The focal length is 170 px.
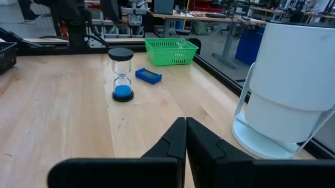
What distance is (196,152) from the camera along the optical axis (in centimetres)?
7.6

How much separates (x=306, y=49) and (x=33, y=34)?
372.7 centimetres

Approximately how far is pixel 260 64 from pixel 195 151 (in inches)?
7.78

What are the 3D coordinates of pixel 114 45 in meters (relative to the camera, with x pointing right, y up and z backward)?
(-0.191, 0.171, -0.589)

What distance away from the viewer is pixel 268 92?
21.5 cm

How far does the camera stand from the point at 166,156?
0.058 meters

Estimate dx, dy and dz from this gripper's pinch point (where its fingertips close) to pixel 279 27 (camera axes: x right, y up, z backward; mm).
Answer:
(117, 95, -84)

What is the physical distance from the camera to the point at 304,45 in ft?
0.584

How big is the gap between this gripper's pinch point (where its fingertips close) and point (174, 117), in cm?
21.8

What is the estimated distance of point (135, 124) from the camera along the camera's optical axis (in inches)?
11.74

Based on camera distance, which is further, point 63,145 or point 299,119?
point 63,145

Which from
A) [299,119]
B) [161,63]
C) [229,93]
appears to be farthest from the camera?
[161,63]

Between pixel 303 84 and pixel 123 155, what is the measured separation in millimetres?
247

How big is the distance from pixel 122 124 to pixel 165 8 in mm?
2008

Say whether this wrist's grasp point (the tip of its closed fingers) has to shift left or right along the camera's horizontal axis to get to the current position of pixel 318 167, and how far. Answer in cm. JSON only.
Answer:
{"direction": "right", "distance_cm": 2.0}

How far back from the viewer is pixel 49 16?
210.7cm

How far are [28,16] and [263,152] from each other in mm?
4274

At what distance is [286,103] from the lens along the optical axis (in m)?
0.209

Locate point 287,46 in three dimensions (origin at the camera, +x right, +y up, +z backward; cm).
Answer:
(13.1, 5.4, -18.5)

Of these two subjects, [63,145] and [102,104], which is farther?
[102,104]

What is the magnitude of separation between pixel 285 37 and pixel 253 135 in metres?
0.167

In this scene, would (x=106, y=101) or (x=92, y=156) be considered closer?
(x=92, y=156)

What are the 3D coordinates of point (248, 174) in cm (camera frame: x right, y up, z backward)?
(1.7, -1.7, -3.6)

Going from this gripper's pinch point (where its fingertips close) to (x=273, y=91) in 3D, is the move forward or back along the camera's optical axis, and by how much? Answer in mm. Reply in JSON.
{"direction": "forward", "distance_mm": 101}

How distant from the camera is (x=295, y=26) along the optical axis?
0.178 meters

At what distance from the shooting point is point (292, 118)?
21.7 centimetres

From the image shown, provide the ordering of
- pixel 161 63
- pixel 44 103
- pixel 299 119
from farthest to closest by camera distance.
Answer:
pixel 161 63
pixel 44 103
pixel 299 119
